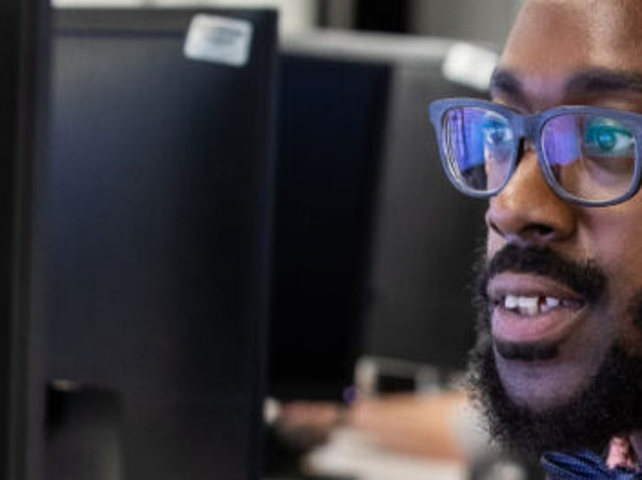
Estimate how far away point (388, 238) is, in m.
3.817
